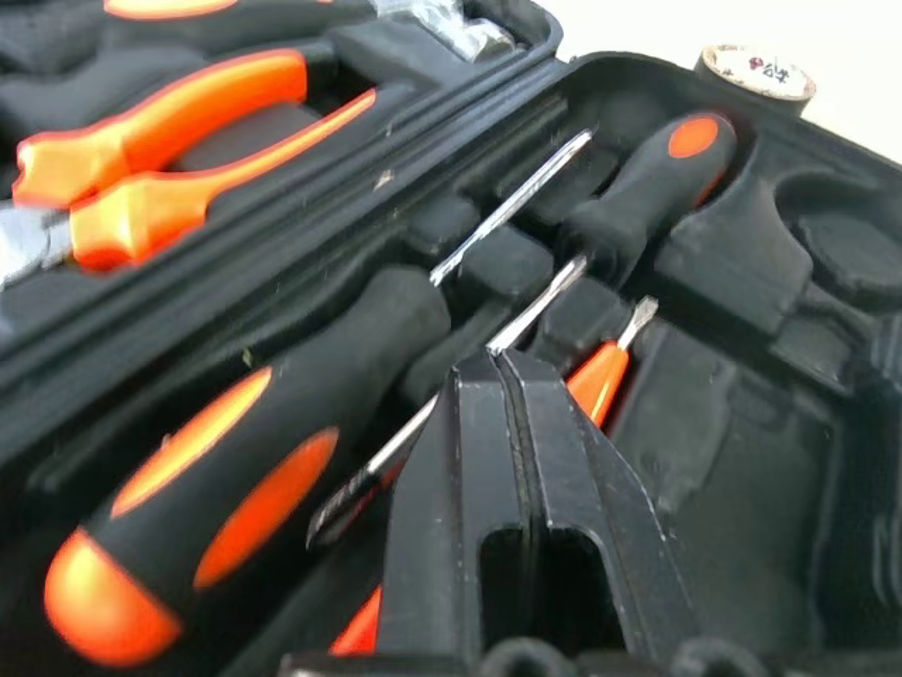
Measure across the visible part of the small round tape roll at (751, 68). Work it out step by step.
True size ≈ 4.3 cm
Endpoints: (704, 49), (813, 94)
Size in pixels = √((813 − 704)² + (94 − 49)²) = 118 px
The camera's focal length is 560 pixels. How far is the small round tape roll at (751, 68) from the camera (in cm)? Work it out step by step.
Depth = focal length × true size ÷ size in pixels = 560 × 4.3 ÷ 118 = 20.4 cm
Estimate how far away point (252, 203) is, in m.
0.117
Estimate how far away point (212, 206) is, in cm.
11.7
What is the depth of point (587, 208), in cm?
14.3
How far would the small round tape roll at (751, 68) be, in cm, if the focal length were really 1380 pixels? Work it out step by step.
Depth = focal length × true size ÷ size in pixels = 1380 × 4.3 ÷ 118 = 50.3 cm
